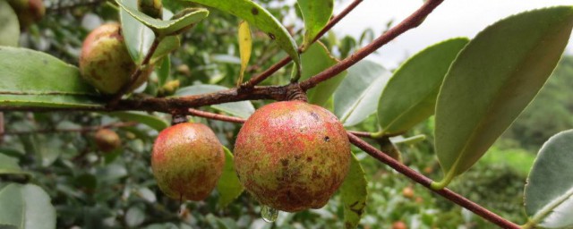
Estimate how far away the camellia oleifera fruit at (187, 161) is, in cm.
15.1
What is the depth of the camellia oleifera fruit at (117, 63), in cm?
16.4
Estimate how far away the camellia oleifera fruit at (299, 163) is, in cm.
11.0
